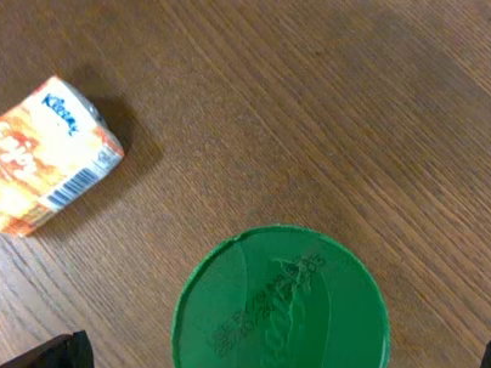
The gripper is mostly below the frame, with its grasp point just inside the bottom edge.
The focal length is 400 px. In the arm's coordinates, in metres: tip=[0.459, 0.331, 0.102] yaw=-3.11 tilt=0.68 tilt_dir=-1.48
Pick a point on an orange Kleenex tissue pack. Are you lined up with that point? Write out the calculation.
Orange Kleenex tissue pack: pixel (45, 151)
Spot straight below the gripper: (278, 354)
Error right in the image ≈ -0.122 m
Error up in the image ≈ 0.092 m
Image right, in the arm's axes = (cos(yaw), sin(yaw)) = (cos(-3.11), sin(-3.11)) = (-1.000, -0.032)
Image up, in the arm's axes = (-sin(yaw), cos(yaw)) = (0.032, -1.000)
Move = error right × image right + error up × image up = -0.122 × (-1.000, -0.032) + 0.092 × (0.032, -1.000) = (0.125, -0.088) m
New position = tip + move = (0.459, 0.331) + (0.125, -0.088) = (0.584, 0.243) m
Distance to move = √(0.125² + (-0.088)²) = 0.153 m
Lined up (within 0.02 m)? 0.153 ≥ 0.02, so no
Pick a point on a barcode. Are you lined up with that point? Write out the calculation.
Barcode: pixel (83, 180)
Spot straight below the gripper: (278, 354)
Error right in the image ≈ -0.107 m
Error up in the image ≈ 0.080 m
Image right, in the arm's axes = (cos(yaw), sin(yaw)) = (cos(-3.11), sin(-3.11)) = (-1.000, -0.032)
Image up, in the arm's axes = (-sin(yaw), cos(yaw)) = (0.032, -1.000)
Move = error right × image right + error up × image up = -0.107 × (-1.000, -0.032) + 0.080 × (0.032, -1.000) = (0.110, -0.077) m
New position = tip + move = (0.459, 0.331) + (0.110, -0.077) = (0.569, 0.254) m
Distance to move = √(0.110² + (-0.077)²) = 0.134 m
Lined up (within 0.02 m)? 0.134 ≥ 0.02, so no
